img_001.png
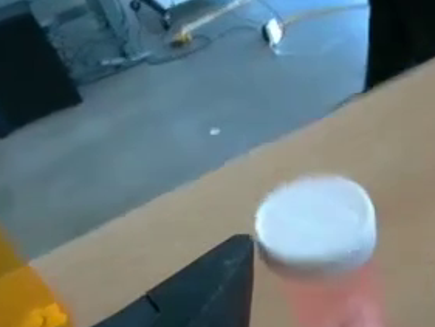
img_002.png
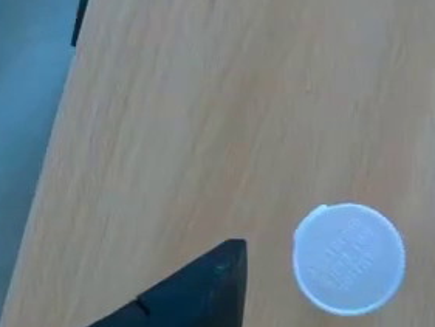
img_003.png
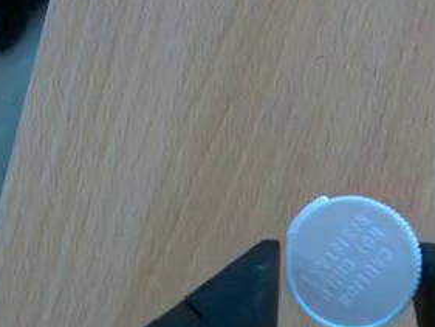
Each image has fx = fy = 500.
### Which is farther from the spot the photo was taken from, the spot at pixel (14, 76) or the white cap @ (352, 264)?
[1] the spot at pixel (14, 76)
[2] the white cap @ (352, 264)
[1] the spot at pixel (14, 76)

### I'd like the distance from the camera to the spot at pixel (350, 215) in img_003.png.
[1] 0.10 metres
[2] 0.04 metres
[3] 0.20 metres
[1] 0.10 metres

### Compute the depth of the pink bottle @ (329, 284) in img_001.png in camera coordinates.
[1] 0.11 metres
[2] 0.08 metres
[1] 0.11 metres

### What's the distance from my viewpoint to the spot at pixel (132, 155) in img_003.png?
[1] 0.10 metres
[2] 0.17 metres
[2] 0.17 metres

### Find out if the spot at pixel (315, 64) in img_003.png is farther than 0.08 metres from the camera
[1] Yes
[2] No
[1] Yes

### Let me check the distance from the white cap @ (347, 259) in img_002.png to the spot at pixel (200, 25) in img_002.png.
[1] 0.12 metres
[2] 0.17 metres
[1] 0.12 metres

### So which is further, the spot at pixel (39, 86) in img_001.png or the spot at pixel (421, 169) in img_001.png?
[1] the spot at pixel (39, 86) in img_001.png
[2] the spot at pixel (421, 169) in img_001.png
[1] the spot at pixel (39, 86) in img_001.png

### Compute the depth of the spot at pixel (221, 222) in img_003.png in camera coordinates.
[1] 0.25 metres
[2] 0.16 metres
[2] 0.16 metres

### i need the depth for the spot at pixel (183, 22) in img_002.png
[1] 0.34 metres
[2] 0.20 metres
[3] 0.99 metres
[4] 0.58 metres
[2] 0.20 metres

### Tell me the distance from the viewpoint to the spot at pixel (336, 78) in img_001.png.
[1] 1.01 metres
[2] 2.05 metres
[2] 2.05 metres

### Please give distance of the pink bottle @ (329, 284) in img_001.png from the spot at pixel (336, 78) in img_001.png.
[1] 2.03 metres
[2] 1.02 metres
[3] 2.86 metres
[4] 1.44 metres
[1] 2.03 metres

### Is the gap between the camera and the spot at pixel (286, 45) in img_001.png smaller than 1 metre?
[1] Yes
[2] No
[2] No

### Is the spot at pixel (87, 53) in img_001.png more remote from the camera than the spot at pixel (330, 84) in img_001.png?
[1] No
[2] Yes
[2] Yes

